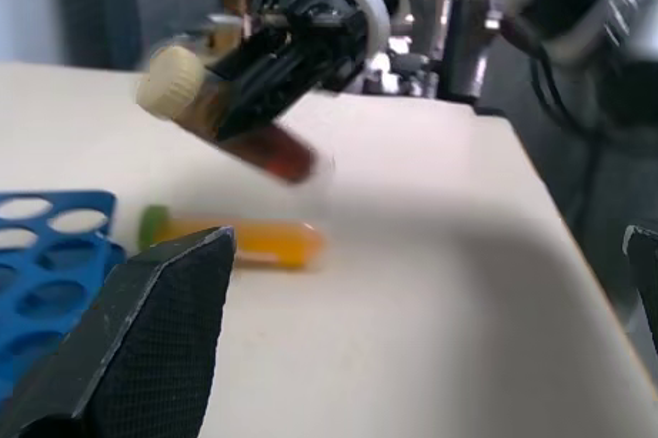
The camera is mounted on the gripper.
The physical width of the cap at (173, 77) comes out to 2.8 cm.
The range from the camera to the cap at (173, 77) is 25.8 cm.
